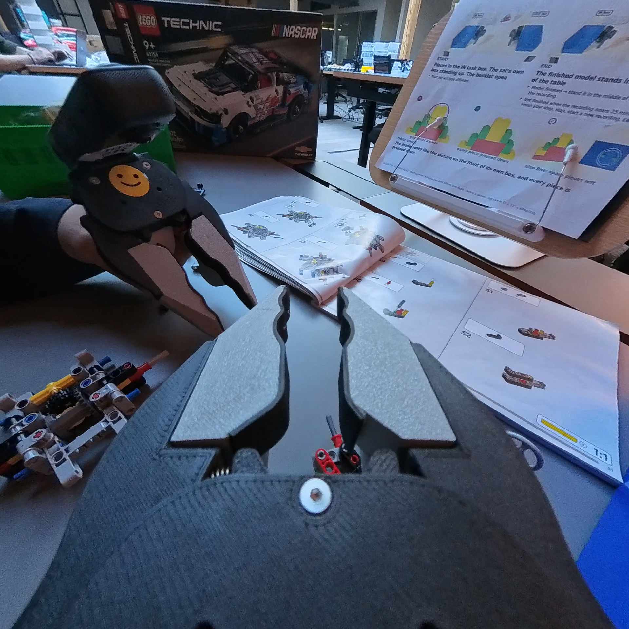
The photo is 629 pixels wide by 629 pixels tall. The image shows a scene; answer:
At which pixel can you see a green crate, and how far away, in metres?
(27,160), 0.416 metres

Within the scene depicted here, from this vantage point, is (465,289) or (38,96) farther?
(38,96)

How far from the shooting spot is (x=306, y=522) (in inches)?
1.82

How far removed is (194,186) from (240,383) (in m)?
0.578

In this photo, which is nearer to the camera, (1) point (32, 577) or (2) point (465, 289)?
(1) point (32, 577)

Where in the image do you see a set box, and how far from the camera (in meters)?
[238, 85], 0.609 meters

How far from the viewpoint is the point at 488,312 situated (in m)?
0.294

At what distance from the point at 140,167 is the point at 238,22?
0.585 meters

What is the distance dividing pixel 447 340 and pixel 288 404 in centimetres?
22.9

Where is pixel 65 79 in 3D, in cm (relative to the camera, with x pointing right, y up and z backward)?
(-101.6, 95.7, -107.6)

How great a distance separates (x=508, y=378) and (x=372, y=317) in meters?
0.199

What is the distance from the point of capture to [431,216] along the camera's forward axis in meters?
0.482

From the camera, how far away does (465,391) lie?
7.6cm

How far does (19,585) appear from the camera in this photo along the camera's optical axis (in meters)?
0.132

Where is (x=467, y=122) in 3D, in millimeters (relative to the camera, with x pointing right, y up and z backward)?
(202, 252, -347)

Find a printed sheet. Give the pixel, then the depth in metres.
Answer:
[510, 119], 0.319 metres

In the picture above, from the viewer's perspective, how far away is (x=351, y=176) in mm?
633

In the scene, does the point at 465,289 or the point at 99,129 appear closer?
the point at 99,129

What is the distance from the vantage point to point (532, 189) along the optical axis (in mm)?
304

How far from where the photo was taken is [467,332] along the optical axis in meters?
0.271
